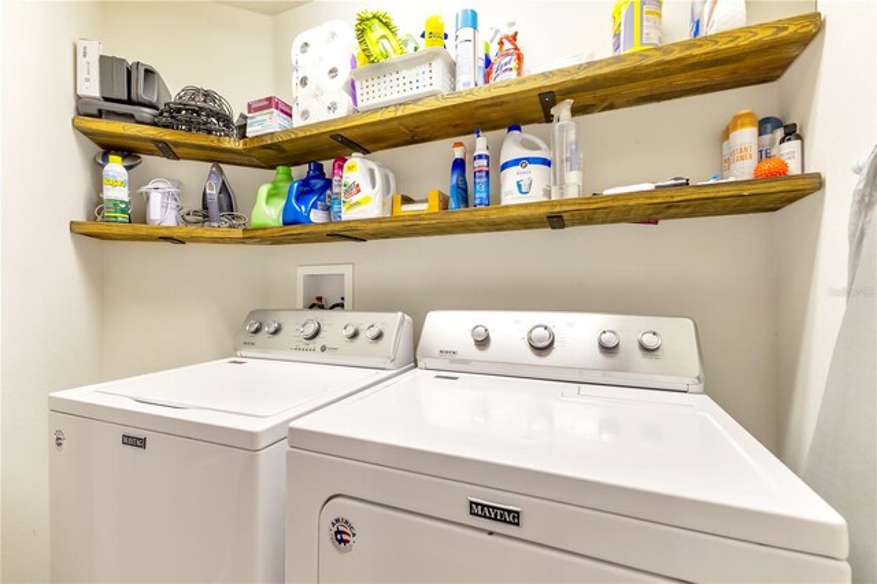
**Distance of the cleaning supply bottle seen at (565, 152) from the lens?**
About 1.55 metres.

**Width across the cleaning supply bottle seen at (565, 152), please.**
Best guess: 0.09 metres.

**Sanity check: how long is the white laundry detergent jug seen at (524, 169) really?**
Maybe 0.26 metres.

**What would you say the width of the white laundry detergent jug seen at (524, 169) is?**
0.18 metres

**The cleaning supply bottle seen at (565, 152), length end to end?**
It comes to about 0.33 metres.

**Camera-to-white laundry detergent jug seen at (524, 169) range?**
1.57 metres from the camera.

